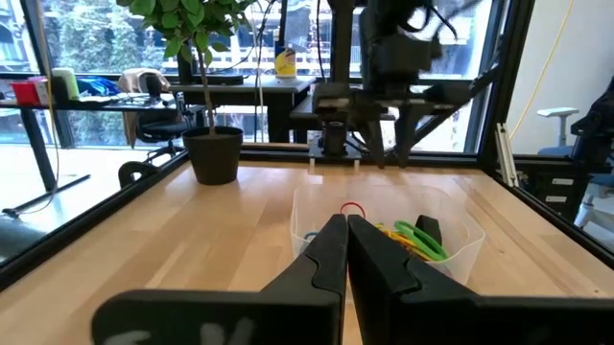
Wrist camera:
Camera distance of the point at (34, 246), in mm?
382 mm
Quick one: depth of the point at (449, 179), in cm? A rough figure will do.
67 cm
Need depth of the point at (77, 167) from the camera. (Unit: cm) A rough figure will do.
327 cm
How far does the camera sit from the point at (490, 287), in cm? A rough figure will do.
35 cm
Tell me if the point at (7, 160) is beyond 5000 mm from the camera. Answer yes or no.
No
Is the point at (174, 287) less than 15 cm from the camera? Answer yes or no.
No
